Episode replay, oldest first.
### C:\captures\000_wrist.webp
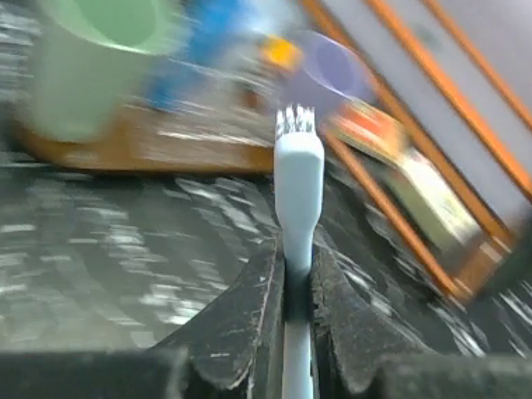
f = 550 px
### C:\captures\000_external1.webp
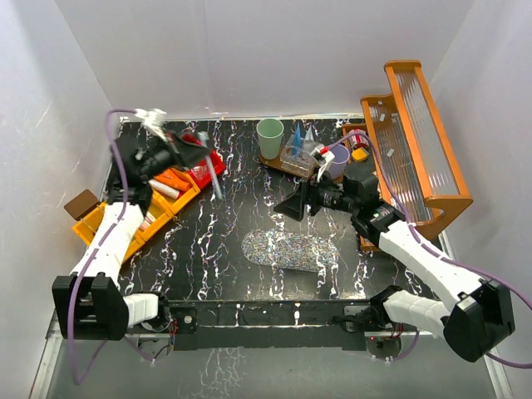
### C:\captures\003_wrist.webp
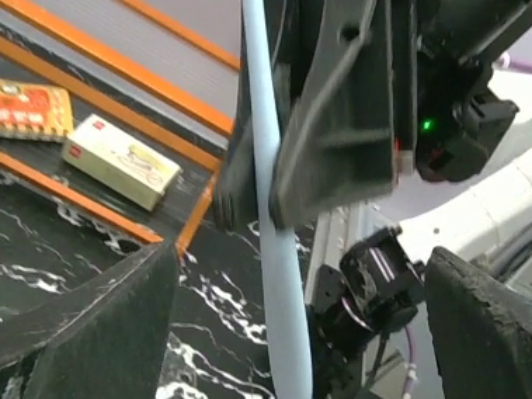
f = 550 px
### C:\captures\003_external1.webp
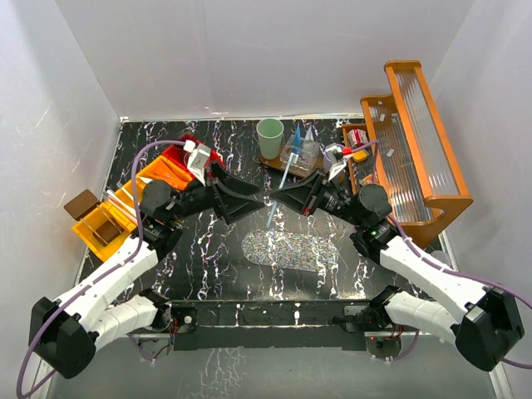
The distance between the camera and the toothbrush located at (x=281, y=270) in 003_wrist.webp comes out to 17.2 cm.
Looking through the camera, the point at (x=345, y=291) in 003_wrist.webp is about 57.1 cm away.
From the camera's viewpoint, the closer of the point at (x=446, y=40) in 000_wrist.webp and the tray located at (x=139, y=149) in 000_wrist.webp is the tray located at (x=139, y=149) in 000_wrist.webp.
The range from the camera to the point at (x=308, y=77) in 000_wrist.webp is 50.8 cm.
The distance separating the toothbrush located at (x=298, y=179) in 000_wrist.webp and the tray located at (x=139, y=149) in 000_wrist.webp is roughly 39.3 cm.
